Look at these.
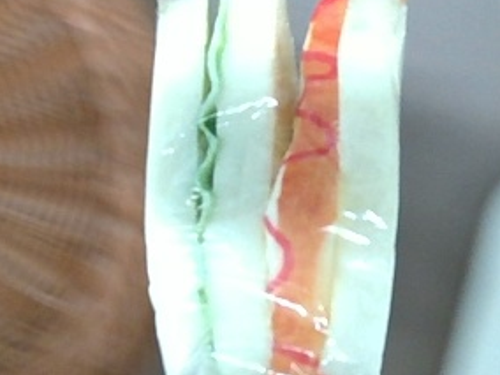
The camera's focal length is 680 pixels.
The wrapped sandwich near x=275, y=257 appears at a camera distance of 12.1 centimeters.
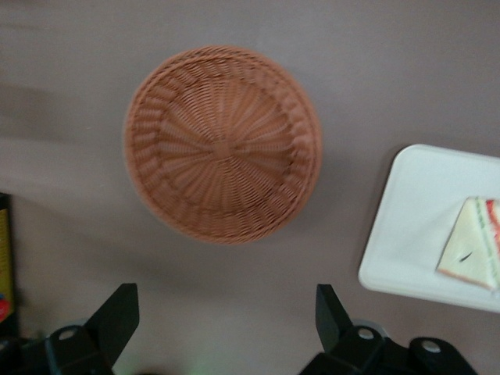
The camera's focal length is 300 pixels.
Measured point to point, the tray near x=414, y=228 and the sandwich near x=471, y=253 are 11.0 centimeters apart.
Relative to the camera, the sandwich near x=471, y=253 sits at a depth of 51.9 centimeters.
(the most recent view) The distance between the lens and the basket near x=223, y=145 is 48.7 centimeters.
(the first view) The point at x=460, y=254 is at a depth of 29.6 centimeters.
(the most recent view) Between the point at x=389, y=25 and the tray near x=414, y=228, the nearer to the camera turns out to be the point at x=389, y=25.
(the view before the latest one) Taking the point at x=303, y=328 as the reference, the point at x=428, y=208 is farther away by 17.5 centimeters.
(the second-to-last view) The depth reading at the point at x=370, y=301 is 12.0 centimeters.
